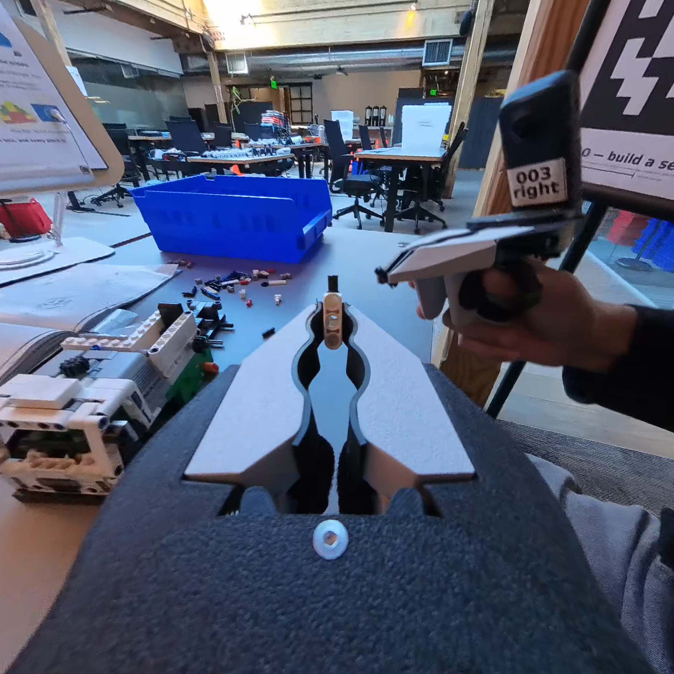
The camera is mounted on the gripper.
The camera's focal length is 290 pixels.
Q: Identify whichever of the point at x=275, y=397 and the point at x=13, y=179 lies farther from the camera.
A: the point at x=13, y=179
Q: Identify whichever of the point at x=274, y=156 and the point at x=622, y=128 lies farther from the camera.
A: the point at x=274, y=156
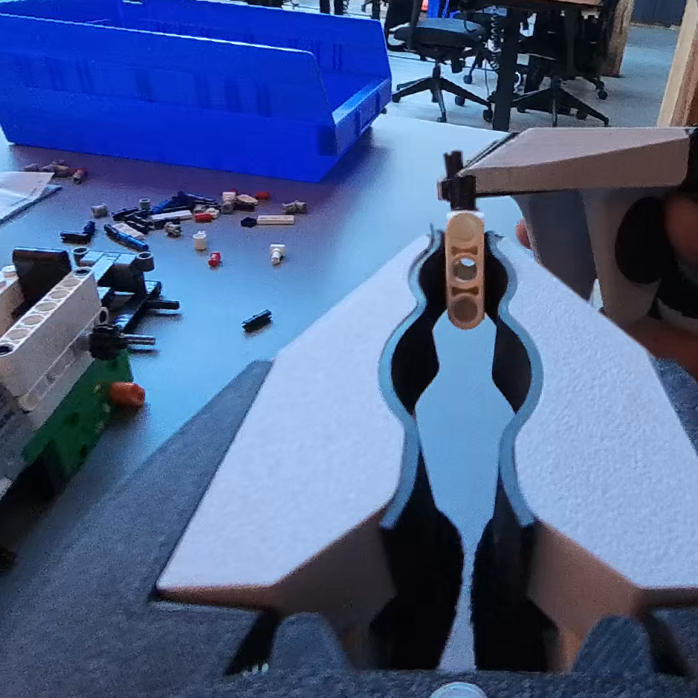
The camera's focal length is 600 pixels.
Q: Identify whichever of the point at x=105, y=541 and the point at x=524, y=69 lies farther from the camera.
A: the point at x=524, y=69
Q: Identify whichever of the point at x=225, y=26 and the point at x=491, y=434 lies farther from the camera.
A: the point at x=225, y=26
